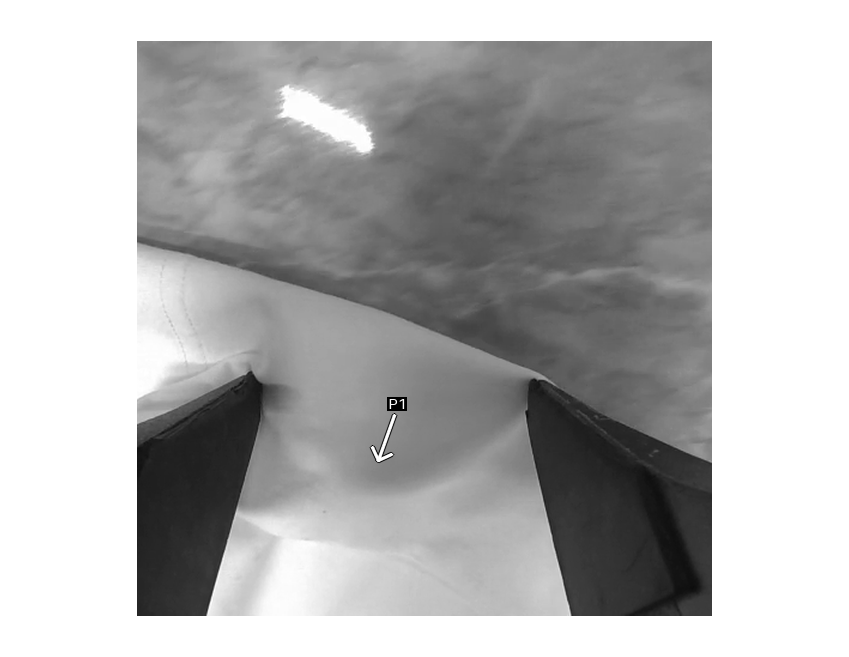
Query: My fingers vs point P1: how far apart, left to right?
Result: left by 0.006 metres
